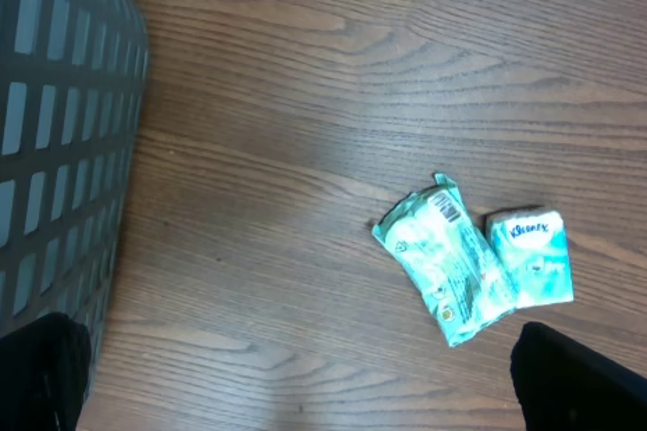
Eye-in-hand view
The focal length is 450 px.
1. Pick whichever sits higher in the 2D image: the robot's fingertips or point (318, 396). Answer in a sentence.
The robot's fingertips are higher in the 2D image.
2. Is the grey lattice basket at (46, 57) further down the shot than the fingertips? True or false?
False.
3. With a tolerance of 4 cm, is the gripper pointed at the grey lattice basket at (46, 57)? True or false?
False
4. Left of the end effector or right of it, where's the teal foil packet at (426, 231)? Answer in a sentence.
For alignment with the teal foil packet at (426, 231), the direction of travel is right.
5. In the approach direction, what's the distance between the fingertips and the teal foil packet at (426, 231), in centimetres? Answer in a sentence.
The fingertips would come level with the teal foil packet at (426, 231) after a forward move of 23.3 cm.
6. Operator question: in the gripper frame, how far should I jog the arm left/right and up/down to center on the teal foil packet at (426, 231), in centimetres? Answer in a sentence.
The gripper should go 10.2 cm to the right and 12.0 cm down.
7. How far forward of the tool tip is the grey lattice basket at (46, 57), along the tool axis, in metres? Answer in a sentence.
The along-axis distance from the fingertips to the grey lattice basket at (46, 57) works out to 0.106 m.
